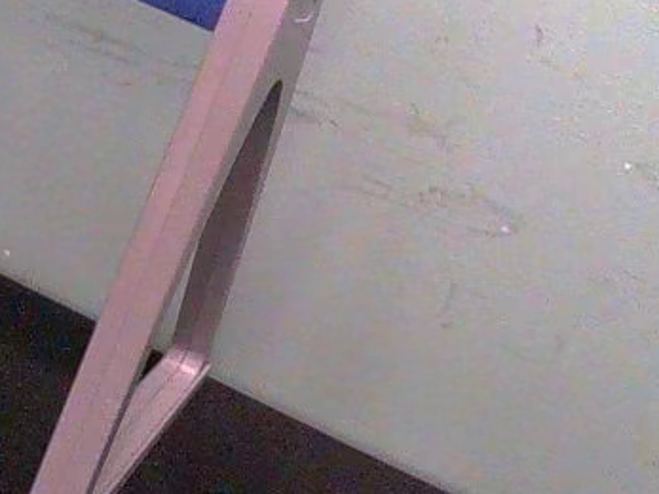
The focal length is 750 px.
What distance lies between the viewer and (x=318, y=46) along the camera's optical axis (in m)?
0.39

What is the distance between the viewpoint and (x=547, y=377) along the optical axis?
0.41 m

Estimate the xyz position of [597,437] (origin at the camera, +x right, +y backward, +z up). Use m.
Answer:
(0.145, -0.417, -0.105)

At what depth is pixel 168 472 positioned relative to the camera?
0.35 metres

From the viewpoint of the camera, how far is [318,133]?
398 mm

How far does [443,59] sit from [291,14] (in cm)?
13.4

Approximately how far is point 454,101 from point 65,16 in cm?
21.5

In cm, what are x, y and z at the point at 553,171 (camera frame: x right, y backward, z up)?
(10.9, -38.5, 3.6)

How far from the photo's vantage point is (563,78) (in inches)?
14.65

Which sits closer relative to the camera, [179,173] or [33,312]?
[179,173]

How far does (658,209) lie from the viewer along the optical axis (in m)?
0.38

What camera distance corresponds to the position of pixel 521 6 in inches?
14.41

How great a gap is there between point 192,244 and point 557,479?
10.72 inches

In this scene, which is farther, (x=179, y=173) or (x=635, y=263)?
(x=635, y=263)

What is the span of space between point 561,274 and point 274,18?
217 millimetres

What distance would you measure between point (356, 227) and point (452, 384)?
0.343ft

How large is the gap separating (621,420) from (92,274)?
0.31m

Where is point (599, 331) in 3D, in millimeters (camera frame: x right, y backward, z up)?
(139, -402, -45)

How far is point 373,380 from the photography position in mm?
431

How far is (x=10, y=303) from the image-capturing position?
426 mm

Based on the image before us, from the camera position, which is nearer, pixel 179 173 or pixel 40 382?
pixel 179 173
